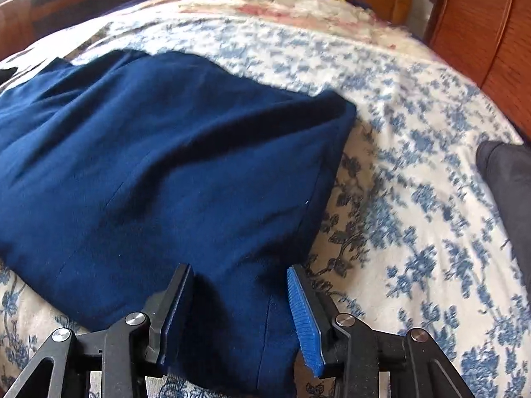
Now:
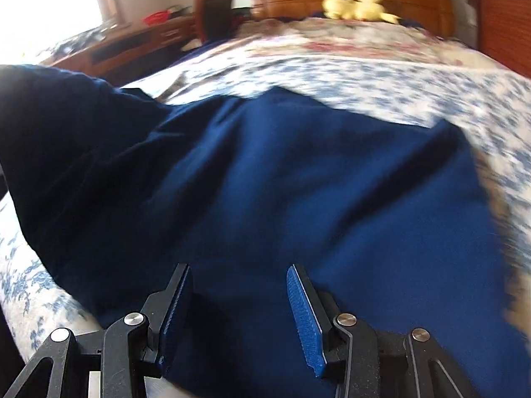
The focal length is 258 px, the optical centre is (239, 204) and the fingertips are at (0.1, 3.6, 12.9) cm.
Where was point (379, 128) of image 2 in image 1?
[248, 88]
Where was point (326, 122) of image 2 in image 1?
[192, 81]
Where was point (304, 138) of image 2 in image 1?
[161, 96]
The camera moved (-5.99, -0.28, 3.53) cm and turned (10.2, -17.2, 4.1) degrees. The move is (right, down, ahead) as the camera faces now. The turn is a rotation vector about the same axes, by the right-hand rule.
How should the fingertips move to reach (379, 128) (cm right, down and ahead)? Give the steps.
In image 1: (248, 88)
Lens distortion: too large to triangulate
Depth ≈ 18.4 cm
Right of the camera ≈ 11.6 cm
Down from the camera ≈ -6.3 cm
Offset = (right, down, depth) - fingertips = (11.6, -6.3, 18.4) - (0.1, 3.6, 12.9) = (11.5, -9.9, 5.5) cm
If I closed now, would that point be between the fingertips? no
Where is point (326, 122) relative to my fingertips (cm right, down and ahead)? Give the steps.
In image 1: (192, 81)
Lens distortion: too large to triangulate
Depth ≈ 19.3 cm
Right of the camera ≈ 7.0 cm
Down from the camera ≈ -6.6 cm
Offset = (right, down, depth) - fingertips = (7.0, -6.6, 19.3) - (0.1, 3.6, 12.9) = (6.9, -10.2, 6.4) cm
If I closed now, would that point be between the fingertips? no
